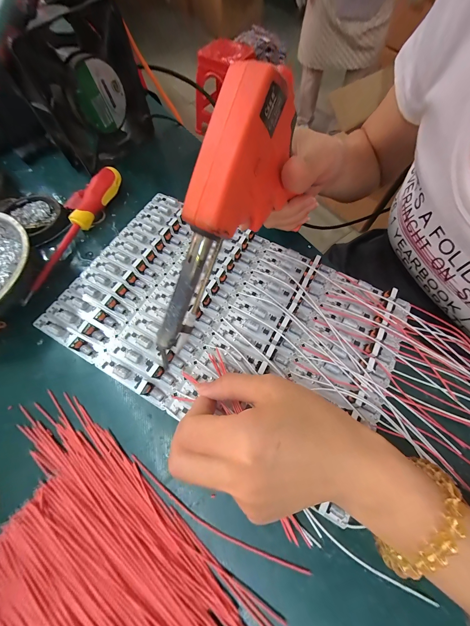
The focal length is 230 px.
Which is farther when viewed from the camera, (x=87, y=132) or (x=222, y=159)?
(x=87, y=132)

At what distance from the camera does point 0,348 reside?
206mm

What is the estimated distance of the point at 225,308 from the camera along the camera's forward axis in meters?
0.22

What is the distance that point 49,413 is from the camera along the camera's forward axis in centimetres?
18.3

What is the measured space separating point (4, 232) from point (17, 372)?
0.14 meters

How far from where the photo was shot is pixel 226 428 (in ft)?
0.39

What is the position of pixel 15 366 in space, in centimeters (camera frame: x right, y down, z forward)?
(-19.2, 4.7, 20.0)

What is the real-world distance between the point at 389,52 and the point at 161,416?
1.85 m

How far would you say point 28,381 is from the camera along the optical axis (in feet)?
0.64

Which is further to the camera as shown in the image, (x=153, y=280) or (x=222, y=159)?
(x=153, y=280)

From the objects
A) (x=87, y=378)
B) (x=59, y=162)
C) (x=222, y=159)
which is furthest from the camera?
(x=59, y=162)

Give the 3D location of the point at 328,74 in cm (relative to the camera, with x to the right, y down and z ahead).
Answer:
(43.4, -110.7, 105.4)

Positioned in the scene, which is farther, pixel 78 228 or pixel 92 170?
pixel 92 170

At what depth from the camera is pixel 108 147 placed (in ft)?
1.02

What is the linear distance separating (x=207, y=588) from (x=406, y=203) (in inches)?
14.44

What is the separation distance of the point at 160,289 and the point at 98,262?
2.99 inches

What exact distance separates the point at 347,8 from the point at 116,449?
56.89 inches

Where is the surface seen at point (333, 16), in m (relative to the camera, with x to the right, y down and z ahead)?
(0.383, -1.150, 0.882)

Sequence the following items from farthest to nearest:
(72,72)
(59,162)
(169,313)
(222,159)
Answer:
(59,162) → (72,72) → (169,313) → (222,159)

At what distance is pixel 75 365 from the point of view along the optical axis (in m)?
0.20

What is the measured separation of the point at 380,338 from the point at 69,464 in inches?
10.39

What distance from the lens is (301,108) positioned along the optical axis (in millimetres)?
1170

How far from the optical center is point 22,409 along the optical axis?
18.4 centimetres
